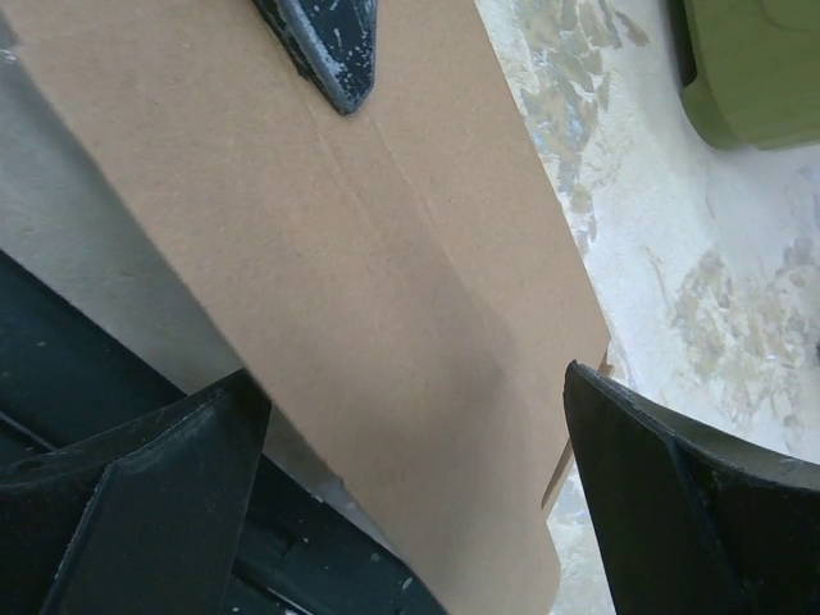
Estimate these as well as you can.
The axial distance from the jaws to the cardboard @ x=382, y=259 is 1.0 cm.
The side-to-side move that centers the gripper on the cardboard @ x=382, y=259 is 0.8 cm left.
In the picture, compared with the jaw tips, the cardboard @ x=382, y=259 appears higher.
